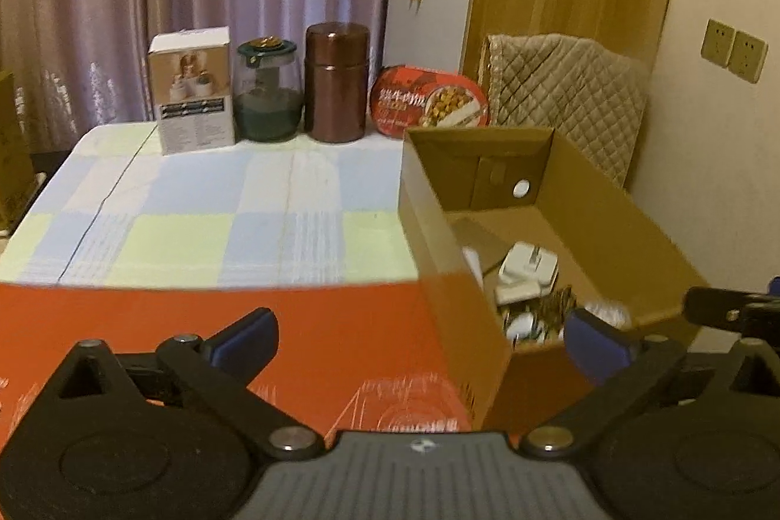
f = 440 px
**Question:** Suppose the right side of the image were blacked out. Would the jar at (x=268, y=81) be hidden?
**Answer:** No

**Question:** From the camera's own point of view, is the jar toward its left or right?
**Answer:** Left

